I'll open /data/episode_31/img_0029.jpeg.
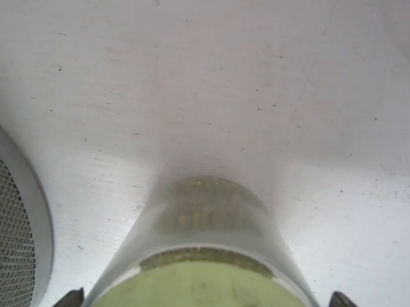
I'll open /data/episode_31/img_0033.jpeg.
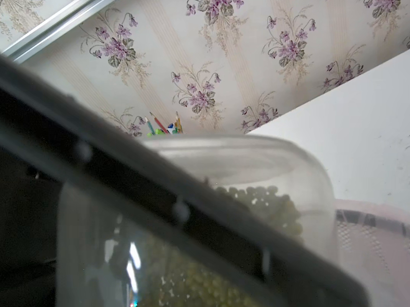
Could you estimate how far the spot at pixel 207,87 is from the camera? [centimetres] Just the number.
62.2
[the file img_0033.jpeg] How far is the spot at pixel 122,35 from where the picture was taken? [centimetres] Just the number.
51.7
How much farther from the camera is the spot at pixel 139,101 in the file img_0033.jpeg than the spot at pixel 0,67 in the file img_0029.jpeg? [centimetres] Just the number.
46.1
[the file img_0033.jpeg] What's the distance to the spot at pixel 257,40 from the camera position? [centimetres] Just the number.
57.2
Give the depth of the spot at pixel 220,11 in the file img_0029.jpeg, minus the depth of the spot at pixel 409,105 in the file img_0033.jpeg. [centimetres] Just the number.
-35.9
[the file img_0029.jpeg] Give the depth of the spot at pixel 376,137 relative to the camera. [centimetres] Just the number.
15.7
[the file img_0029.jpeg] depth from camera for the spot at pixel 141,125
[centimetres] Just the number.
15.7
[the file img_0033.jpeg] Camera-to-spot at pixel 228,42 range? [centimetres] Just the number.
56.3
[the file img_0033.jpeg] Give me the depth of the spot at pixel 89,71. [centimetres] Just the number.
55.0
